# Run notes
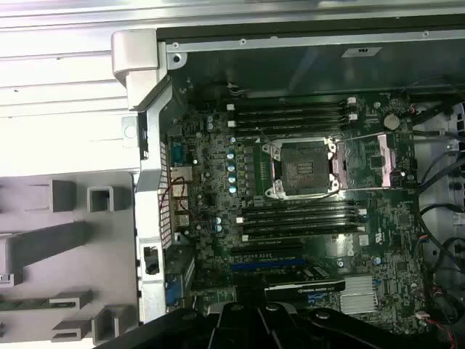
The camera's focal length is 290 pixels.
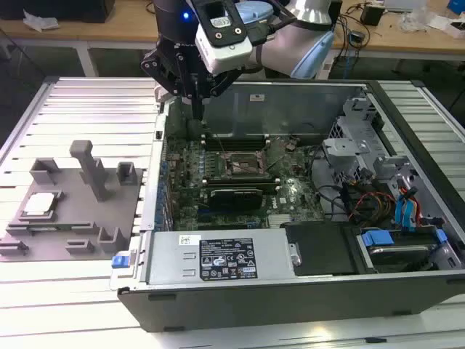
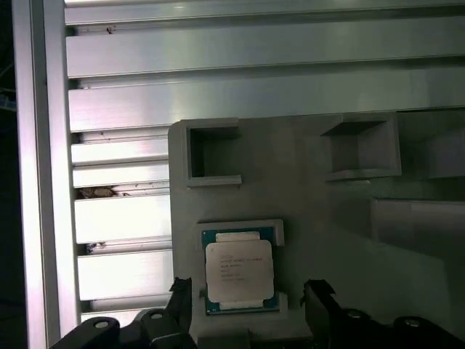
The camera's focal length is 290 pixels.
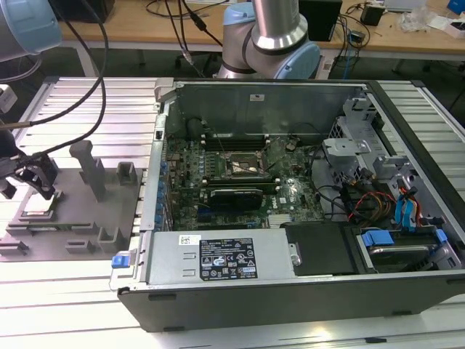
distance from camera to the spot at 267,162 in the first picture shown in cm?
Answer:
Its depth is about 36.0 centimetres.
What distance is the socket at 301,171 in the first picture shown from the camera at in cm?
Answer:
35.8 centimetres.
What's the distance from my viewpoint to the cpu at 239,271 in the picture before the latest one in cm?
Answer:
Around 18.4 centimetres.
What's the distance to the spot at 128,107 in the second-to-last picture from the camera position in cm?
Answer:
Looks like 20.7 centimetres.
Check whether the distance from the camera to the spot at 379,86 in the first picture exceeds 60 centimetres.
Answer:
No.
